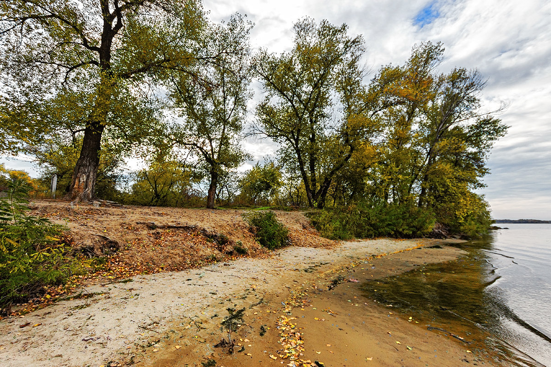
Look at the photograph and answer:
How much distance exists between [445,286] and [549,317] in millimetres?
1920

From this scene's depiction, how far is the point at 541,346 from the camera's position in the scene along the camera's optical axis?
3.65m

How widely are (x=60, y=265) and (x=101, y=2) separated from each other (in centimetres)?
1377

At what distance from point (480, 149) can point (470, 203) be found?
790 centimetres

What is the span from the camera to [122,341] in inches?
114

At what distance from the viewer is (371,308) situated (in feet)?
15.4

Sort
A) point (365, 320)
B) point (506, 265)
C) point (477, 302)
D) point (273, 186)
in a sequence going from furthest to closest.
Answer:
point (273, 186) → point (506, 265) → point (477, 302) → point (365, 320)

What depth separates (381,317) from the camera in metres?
4.25

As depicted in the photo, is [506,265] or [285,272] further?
[506,265]

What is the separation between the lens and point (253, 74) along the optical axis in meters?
18.6

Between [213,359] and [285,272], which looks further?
[285,272]

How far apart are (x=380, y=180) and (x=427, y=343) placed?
1608 cm

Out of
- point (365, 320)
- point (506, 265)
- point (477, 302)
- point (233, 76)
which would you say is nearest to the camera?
point (365, 320)

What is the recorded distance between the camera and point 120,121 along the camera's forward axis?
446 inches

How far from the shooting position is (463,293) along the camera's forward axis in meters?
5.80

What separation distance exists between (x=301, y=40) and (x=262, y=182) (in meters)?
14.1

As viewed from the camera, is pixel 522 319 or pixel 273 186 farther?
pixel 273 186

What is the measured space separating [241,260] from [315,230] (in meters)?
7.18

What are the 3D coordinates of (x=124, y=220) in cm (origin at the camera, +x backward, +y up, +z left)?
(-774, -135, 546)

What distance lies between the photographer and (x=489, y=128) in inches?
891

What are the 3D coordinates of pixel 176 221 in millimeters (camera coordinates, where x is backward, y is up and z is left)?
(-8734, -1561, 4029)

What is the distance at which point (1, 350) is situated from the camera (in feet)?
8.25

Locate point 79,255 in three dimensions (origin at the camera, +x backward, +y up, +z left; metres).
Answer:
(-5.19, -1.75, 4.75)
